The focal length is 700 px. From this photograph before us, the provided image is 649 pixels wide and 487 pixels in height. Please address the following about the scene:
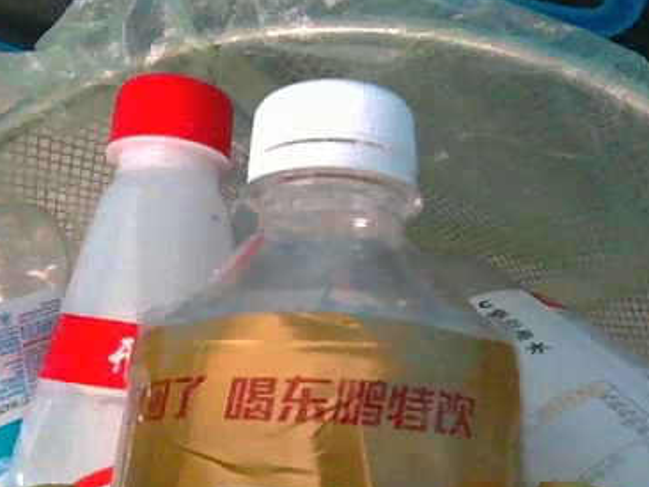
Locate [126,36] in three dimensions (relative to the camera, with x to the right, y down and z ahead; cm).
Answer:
(-5.1, -5.3, 17.7)

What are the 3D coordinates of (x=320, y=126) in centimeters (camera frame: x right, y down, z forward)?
(-0.1, -1.9, 11.3)

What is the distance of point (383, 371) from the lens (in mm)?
87

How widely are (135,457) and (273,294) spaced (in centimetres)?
2.9

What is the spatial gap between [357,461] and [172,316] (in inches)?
1.34

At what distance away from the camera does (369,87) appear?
4.60 inches

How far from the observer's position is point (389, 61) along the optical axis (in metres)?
0.178

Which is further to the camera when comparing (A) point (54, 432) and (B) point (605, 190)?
(B) point (605, 190)

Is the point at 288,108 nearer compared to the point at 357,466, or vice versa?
the point at 357,466

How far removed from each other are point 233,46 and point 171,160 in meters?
0.041

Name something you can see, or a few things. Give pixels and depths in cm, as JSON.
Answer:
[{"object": "amber label", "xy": [320, 450], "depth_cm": 8.3}, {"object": "red cap", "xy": [172, 114], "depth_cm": 16.1}]

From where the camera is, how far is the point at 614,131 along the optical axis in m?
0.165

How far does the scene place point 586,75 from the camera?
0.521ft

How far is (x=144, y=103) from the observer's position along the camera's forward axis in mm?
162

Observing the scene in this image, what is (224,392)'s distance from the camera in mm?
88

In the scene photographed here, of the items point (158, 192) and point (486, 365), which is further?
point (158, 192)

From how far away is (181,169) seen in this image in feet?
0.525
